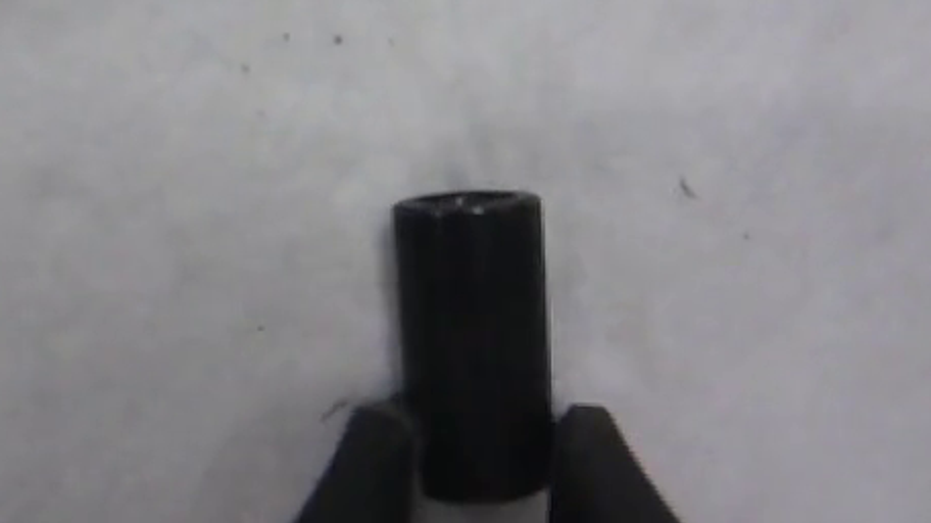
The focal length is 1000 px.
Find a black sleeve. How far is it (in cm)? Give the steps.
Pixel: (468, 327)
Edge pixels: (400, 350), (547, 343)
Span in pixels = √((547 − 400)² + (350 − 343)²) = 147 px
Real span ≈ 1.7 cm
Distance from the camera = focal length × real span / span in pixels = 1000 × 1.7 / 147 = 11.6 cm
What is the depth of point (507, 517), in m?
0.128
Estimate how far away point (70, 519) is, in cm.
11.8
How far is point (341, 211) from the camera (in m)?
0.121
